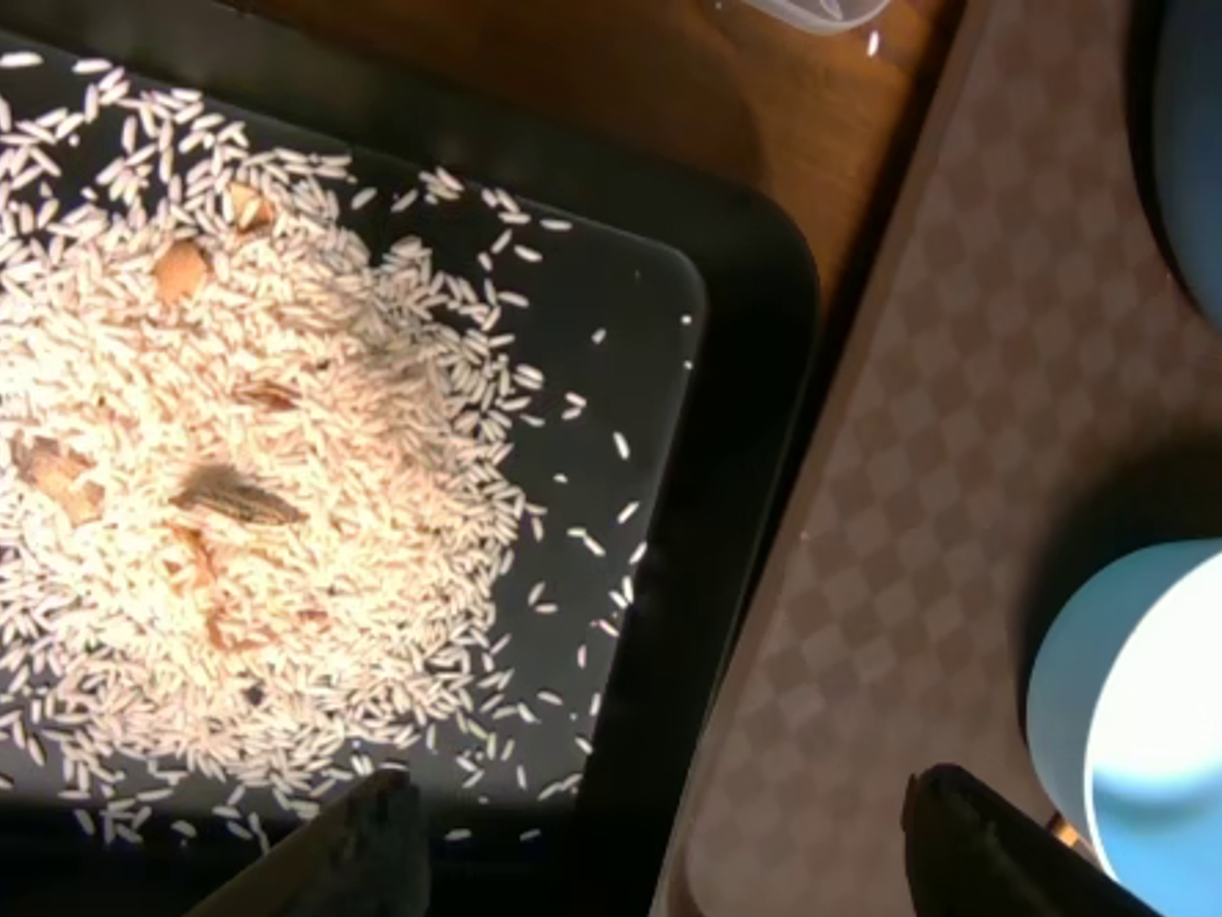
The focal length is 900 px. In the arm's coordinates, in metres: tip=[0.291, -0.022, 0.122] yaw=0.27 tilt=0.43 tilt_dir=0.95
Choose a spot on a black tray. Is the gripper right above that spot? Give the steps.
Black tray: pixel (681, 273)
Going straight down, the gripper lands at: (476, 538)
Gap right in the picture ≈ 0.052 m
Gap up in the picture ≈ 0.063 m
Picture right, in the arm's axes = (cos(yaw), sin(yaw)) = (cos(0.27), sin(0.27)) = (0.964, 0.267)
Picture up, in the arm's axes = (-sin(yaw), cos(yaw)) = (-0.267, 0.964)
Move = gap right × picture right + gap up × picture up = 0.052 × (0.964, 0.267) + 0.063 × (-0.267, 0.964) = (0.033, 0.075) m
Target = tip + move = (0.291, -0.022) + (0.033, 0.075) = (0.324, 0.053) m
Length of the move = √(0.033² + 0.075²) = 0.082 m
Lined up (within 0.02 m)? 0.082 ≥ 0.02, so no
